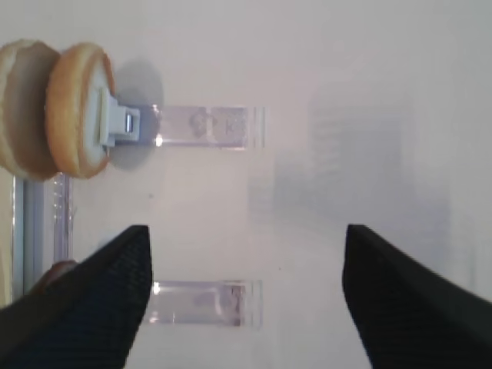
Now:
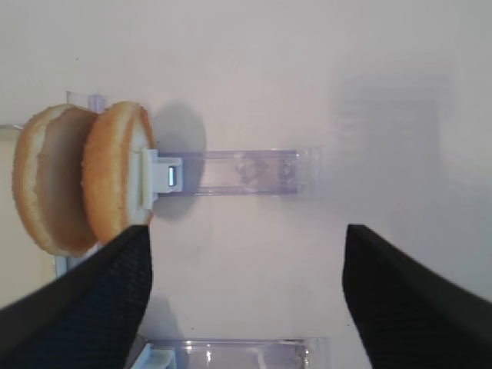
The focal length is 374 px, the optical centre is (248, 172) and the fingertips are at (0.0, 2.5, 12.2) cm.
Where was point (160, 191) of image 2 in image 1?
[116, 129]
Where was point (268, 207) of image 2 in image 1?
[217, 162]
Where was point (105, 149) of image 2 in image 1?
[68, 74]
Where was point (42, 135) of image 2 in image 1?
[13, 58]
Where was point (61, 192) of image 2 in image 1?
[25, 115]
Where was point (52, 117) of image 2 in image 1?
[23, 45]
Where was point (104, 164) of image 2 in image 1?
[66, 87]
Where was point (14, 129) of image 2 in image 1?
out of view
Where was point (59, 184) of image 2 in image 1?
[24, 107]
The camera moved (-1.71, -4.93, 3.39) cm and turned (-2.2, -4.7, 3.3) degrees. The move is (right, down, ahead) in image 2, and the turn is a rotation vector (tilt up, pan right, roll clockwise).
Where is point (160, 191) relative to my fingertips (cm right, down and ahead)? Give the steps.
In image 1: (116, 129)
Lens distortion: small
Corrected for the turn = (116, 129) rotated by (2.2, 4.7, -3.3) degrees = (146, 122)
Disparity in y = 122 - 191 = -69 px
Pixels from centre = 122 - 172 = -50 px
Depth = (focal length × move down - pixels from centre × move ahead) / disparity = (374 × (-4.93) - (-50) × 3.39) / (-69) = (-1843.82 - (-169.5)) / (-69) = -1674.32 / (-69) = 24.3 cm
Right of the camera = (x - centre x) × depth / focal length = (160 - 248) × 24.3 / 374 = -5.7 cm
Down from the camera = (y - centre y) × depth / focal length = (191 - 172) × 24.3 / 374 = 1.2 cm
From the fingertips = (right, down, depth) - fingertips = (-5.7, 1.2, 24.3) - (0.0, 2.5, 12.2) = (-5.7, -1.3, 12.1) cm
Between the fingers? no
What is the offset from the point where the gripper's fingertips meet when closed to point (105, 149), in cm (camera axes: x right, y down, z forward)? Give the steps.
In image 1: (68, 74)
Lens distortion: small
Corrected for the turn = (68, 74) rotated by (2.2, 4.7, -3.3) degrees = (97, 72)
Disparity in y = 72 - 149 = -77 px
Pixels from centre = 72 - 172 = -100 px
Depth = (focal length × move down - pixels from centre × move ahead) / disparity = (374 × (-4.93) - (-100) × 3.39) / (-77) = (-1843.82 - (-339)) / (-77) = -1504.82 / (-77) = 19.5 cm
Right of the camera = (x - centre x) × depth / focal length = (105 - 248) × 19.5 / 374 = -7.5 cm
Down from the camera = (y - centre y) × depth / focal length = (149 - 172) × 19.5 / 374 = -1.2 cm
From the fingertips = (right, down, depth) - fingertips = (-7.5, -1.2, 19.5) - (0.0, 2.5, 12.2) = (-7.5, -3.7, 7.3) cm
Between the fingers? no
